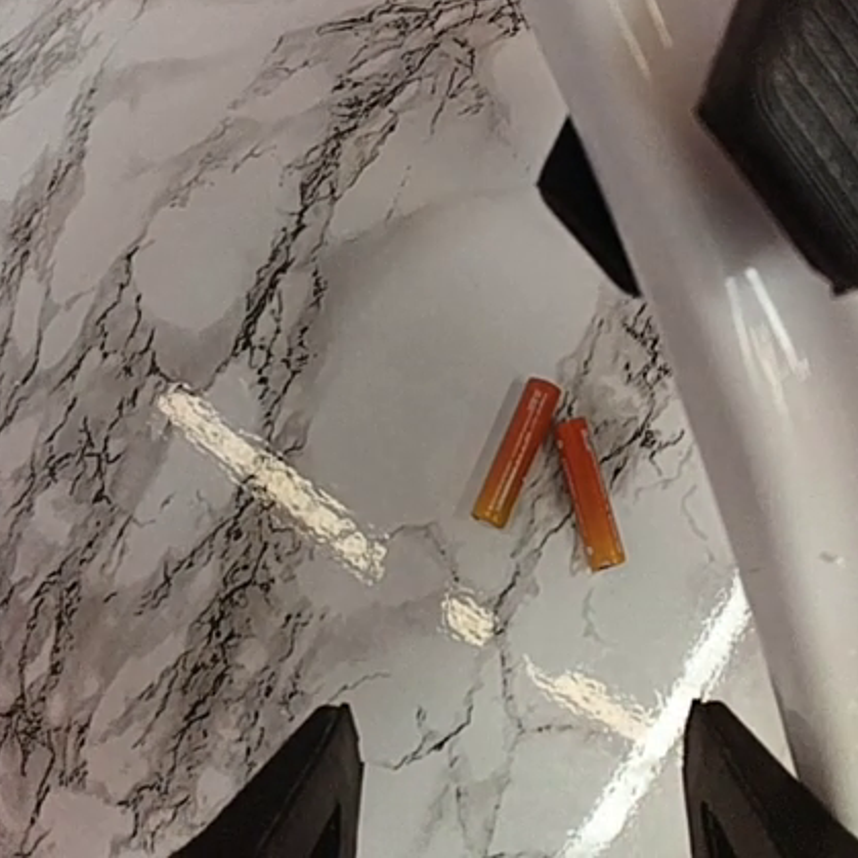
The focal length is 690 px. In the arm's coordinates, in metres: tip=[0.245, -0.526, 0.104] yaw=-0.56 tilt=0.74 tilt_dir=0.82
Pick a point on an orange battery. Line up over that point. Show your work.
Orange battery: pixel (531, 422)
Going straight down, the gripper lands at: (467, 672)
Offset right in the image: about 0.017 m
Offset up in the image: about 0.069 m
Image right, in the arm's axes = (cos(yaw), sin(yaw)) = (cos(-0.56), sin(-0.56)) = (0.847, -0.531)
Image up, in the arm's axes = (-sin(yaw), cos(yaw)) = (0.531, 0.847)
Move = offset right * image right + offset up * image up = 0.017 * (0.847, -0.531) + 0.069 * (0.531, 0.847) = (0.051, 0.049) m
New position = tip + move = (0.245, -0.526) + (0.051, 0.049) = (0.296, -0.477) m
Distance to move = sqrt(0.051^2 + 0.049^2) = 0.071 m
Lined up to begin with (within 0.02 m)? 0.071 >= 0.02, so no
